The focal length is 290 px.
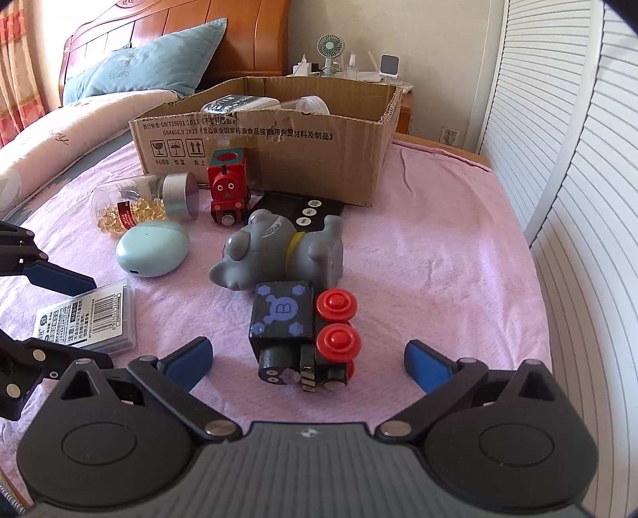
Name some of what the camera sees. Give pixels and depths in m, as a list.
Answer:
- pink cloth [439,247]: 0.215 m
- dark block train [303,331]: 0.130 m
- blue pillow [148,60]: 0.811 m

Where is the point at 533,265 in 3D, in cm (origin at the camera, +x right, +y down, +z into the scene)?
(19.7, -0.8, 20.7)

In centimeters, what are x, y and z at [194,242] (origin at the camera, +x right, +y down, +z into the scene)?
(-8.8, -2.5, 21.6)

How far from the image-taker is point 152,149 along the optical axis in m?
0.256

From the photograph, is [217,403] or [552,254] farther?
[552,254]

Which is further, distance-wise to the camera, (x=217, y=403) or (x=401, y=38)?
(x=401, y=38)

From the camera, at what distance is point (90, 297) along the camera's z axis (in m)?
0.162

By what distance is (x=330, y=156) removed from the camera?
21.5 centimetres

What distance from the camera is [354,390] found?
13.7 cm

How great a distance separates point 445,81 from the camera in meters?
0.953

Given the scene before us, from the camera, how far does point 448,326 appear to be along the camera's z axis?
0.162 meters

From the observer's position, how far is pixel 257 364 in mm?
148

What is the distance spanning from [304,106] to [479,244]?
0.213 meters

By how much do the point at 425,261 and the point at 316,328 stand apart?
10.8 centimetres

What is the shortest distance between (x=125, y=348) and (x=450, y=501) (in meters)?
0.174

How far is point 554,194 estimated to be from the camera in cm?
40.1

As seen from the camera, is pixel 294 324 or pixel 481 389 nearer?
pixel 481 389

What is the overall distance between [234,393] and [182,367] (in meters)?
0.038
